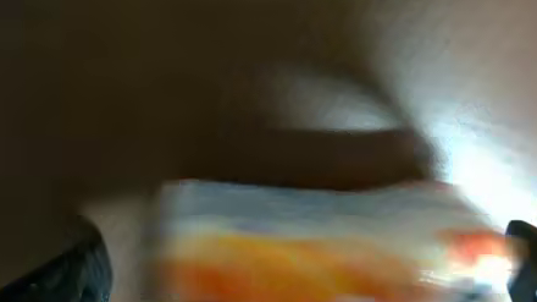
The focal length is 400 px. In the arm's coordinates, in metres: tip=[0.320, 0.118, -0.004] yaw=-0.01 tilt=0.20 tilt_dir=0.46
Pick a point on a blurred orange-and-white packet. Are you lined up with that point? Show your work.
Blurred orange-and-white packet: pixel (309, 258)
Where the gripper would land: (292, 266)
Offset right in the image ≈ 0.002 m
Offset up in the image ≈ 0.010 m
Image right, in the arm's axes = (cos(yaw), sin(yaw)) = (cos(-0.01), sin(-0.01)) = (1.000, -0.010)
Image up, in the arm's axes = (-sin(yaw), cos(yaw)) = (0.010, 1.000)
Move = offset right × image right + offset up × image up = 0.002 × (1.000, -0.010) + 0.010 × (0.010, 1.000) = (0.002, 0.010) m
New position = tip + move = (0.320, 0.118) + (0.002, 0.010) = (0.322, 0.128) m
Distance to move = √(0.002² + 0.010²) = 0.010 m
Lined up (within 0.02 m)? 0.010 < 0.02, so yes
